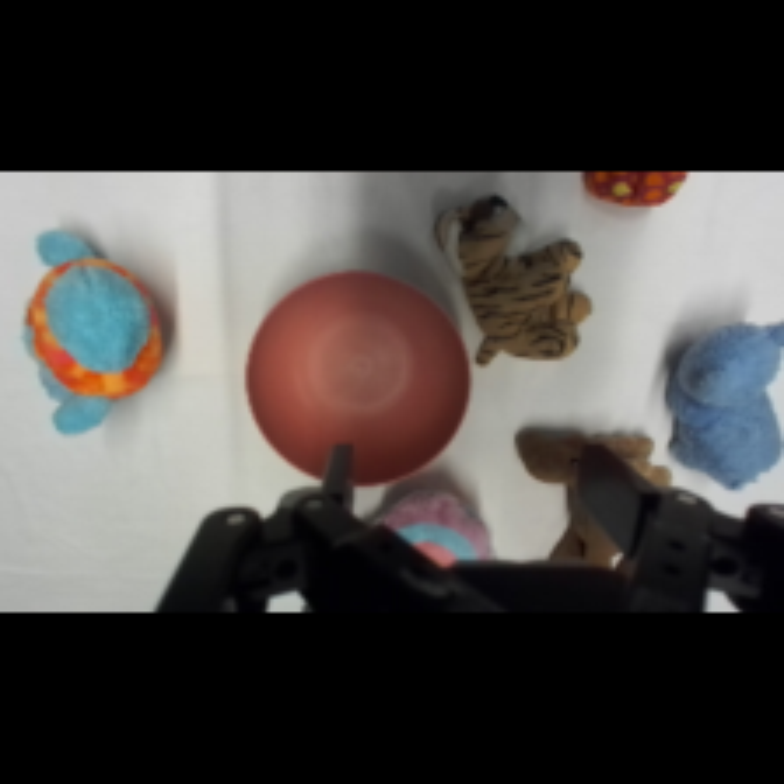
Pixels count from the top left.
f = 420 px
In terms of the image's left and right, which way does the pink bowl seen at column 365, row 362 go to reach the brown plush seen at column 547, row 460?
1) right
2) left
1

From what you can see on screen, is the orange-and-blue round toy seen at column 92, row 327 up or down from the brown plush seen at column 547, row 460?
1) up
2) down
1

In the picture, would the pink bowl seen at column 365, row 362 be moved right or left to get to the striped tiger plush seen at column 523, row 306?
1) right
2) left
1

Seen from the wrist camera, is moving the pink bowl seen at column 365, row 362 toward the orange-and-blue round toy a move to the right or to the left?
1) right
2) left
2

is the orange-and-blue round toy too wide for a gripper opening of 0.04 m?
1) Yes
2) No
1

